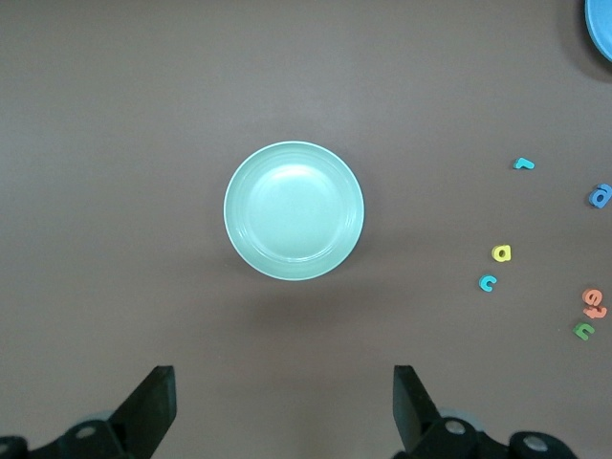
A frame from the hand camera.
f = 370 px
The plate at (294,200) is roughly 0.197 m across.
